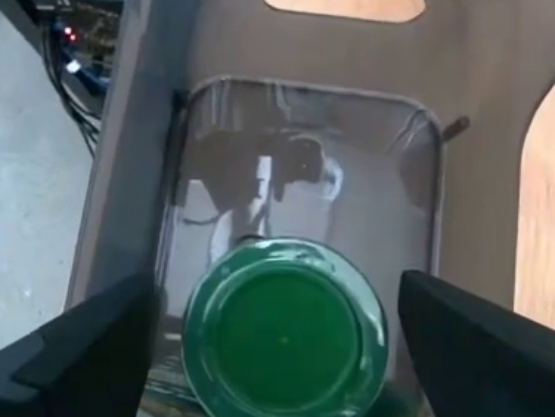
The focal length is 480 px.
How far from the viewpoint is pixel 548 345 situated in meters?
0.073

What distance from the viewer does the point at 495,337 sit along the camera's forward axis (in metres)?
0.075

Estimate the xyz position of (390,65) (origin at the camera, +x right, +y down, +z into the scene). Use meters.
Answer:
(0.052, -0.066, 0.228)

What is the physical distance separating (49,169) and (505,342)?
3.677 feet

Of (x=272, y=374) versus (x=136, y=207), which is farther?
(x=136, y=207)

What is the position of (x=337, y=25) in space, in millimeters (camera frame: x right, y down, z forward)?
(28, -88, 235)

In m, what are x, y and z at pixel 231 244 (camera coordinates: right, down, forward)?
(-0.021, 0.016, 0.215)

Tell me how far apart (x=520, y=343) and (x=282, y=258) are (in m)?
0.043

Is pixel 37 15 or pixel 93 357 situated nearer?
pixel 93 357

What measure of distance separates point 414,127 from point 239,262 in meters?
0.159

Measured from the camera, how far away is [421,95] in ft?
0.744

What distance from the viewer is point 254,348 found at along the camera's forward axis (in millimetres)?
94

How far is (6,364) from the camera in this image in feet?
0.197

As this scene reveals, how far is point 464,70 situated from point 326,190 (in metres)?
0.074

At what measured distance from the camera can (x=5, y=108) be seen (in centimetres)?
106.2

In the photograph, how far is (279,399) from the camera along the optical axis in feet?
0.302

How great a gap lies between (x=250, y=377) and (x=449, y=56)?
153mm

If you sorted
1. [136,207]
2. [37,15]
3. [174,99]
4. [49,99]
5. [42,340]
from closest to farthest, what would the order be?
[42,340] < [136,207] < [174,99] < [37,15] < [49,99]

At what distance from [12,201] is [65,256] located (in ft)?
0.589

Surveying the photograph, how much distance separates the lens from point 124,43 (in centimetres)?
14.4

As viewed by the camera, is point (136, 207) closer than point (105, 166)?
No

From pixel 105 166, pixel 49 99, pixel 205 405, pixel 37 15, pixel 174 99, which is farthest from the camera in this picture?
pixel 49 99

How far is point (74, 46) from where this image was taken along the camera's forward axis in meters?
0.744
